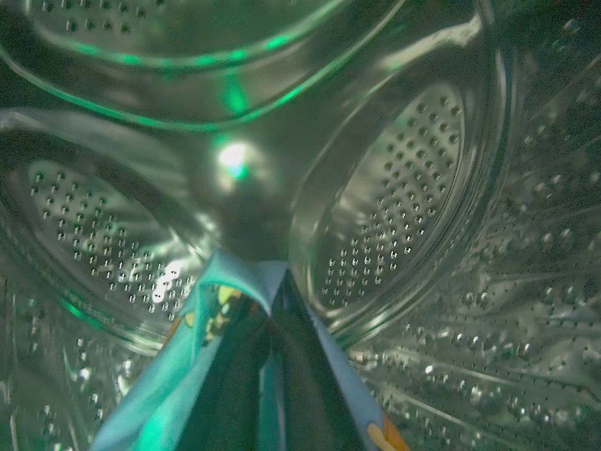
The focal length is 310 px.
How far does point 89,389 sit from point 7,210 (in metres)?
0.21

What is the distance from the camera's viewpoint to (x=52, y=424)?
0.26 metres

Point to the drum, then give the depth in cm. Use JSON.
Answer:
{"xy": [398, 188], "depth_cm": 33.2}

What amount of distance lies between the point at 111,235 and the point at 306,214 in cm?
21.9

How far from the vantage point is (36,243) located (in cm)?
32.1

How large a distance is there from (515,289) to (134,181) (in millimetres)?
370

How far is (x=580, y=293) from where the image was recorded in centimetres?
24.0

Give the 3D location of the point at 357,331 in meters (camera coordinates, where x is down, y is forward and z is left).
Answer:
(0.133, 0.397, -0.069)

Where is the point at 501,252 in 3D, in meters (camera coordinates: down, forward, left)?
(0.026, 0.312, -0.194)

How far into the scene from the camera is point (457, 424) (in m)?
0.28

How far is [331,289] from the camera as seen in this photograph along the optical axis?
378mm

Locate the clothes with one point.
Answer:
(173, 376)

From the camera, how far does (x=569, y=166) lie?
0.25m

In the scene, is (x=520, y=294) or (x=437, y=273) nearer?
(x=520, y=294)

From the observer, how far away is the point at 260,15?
0.768 ft

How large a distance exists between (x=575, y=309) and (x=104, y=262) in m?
0.45

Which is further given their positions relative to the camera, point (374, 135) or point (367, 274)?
point (367, 274)

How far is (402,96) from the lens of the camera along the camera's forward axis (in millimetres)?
290
